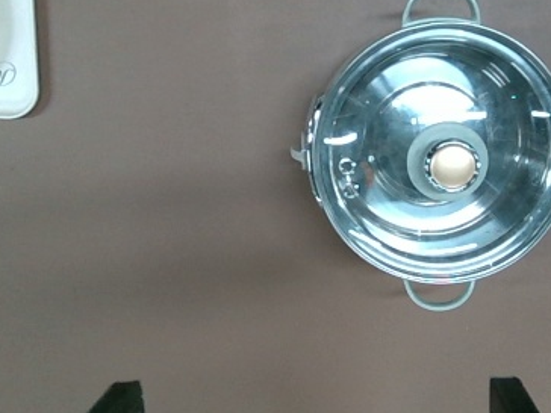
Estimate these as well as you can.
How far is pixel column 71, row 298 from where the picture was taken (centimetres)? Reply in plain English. 73.6cm, roughly.
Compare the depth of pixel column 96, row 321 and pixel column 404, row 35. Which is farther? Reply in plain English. It's pixel column 96, row 321.
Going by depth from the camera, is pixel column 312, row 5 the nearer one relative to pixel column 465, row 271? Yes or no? No.
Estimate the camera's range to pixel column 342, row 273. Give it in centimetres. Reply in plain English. Approximately 68.7cm.
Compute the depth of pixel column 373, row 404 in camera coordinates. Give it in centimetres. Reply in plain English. Roughly 71.6cm.
